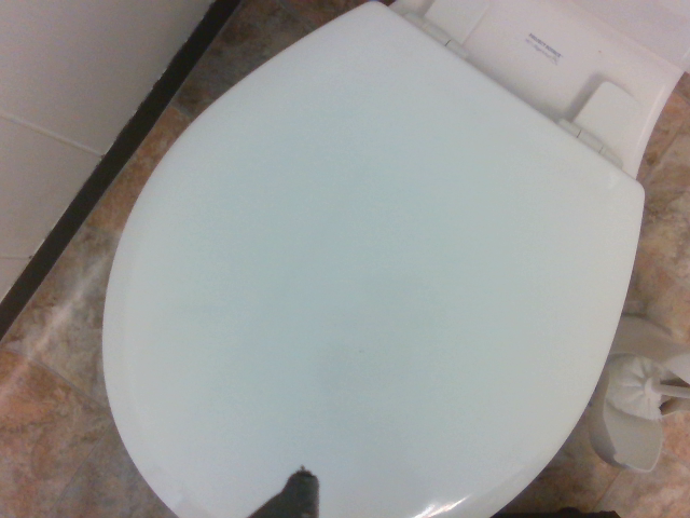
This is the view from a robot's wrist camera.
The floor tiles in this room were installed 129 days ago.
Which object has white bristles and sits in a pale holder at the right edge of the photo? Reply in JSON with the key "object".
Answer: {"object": "toilet brush"}
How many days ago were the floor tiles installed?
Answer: 129 days ago
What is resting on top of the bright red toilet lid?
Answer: The toilet lid is white, not red.
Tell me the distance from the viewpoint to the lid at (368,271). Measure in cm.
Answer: 38.6 centimeters
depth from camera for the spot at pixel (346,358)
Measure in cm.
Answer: 38.0 centimeters
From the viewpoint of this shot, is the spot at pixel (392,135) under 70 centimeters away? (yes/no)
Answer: Yes
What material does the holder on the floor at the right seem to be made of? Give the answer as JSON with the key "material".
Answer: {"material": "plastic"}
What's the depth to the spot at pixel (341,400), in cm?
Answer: 37.7 centimeters
